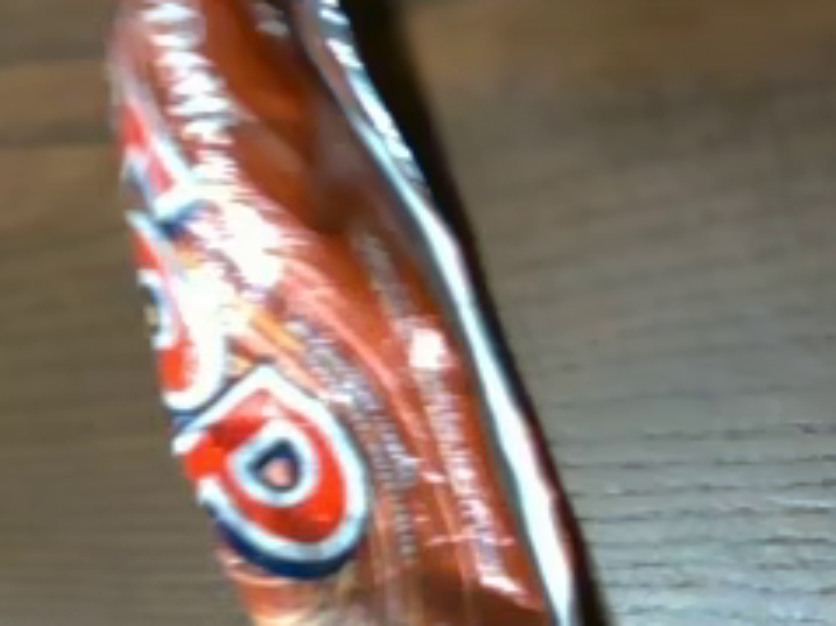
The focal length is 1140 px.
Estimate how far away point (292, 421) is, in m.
0.167
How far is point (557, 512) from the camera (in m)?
0.170
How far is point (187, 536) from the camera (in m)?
0.212
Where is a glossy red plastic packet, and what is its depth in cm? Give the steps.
Pixel: (355, 435)
Edges: (221, 551), (530, 428)
Span in the image = sqrt((530 - 221)^2 + (551 - 428)^2) = 333 px
Real span ≈ 5.0 cm
Depth = focal length * real span / span in the image = 1140 * 5.0 / 333 = 17.1 cm
